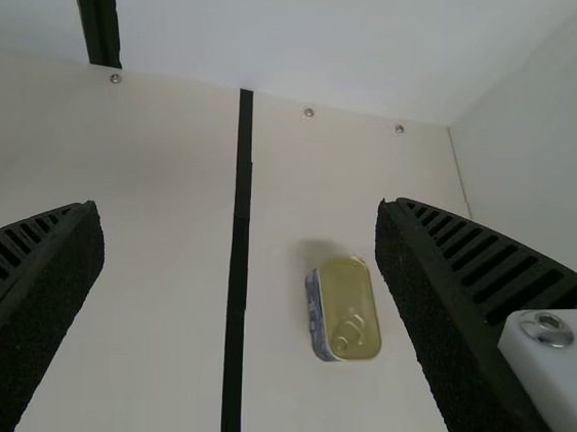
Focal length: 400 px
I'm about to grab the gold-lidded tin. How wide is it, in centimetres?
about 6.7 cm
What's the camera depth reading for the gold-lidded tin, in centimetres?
about 38.9 cm
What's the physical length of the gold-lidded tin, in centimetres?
about 9.7 cm
